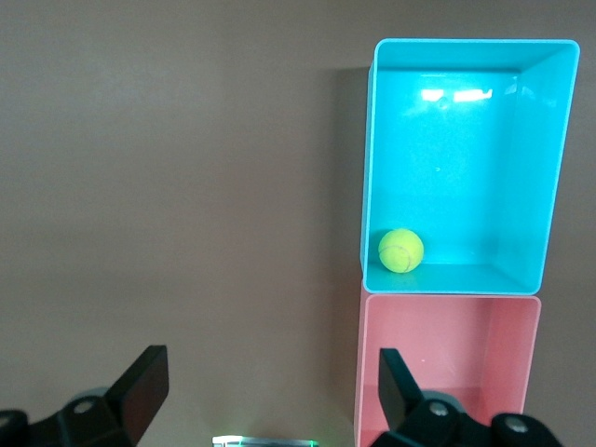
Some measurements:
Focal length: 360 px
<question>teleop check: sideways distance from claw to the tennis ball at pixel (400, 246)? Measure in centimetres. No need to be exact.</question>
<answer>16 centimetres to the right</answer>
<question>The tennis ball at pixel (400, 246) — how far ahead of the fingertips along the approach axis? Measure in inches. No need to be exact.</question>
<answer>14 inches</answer>
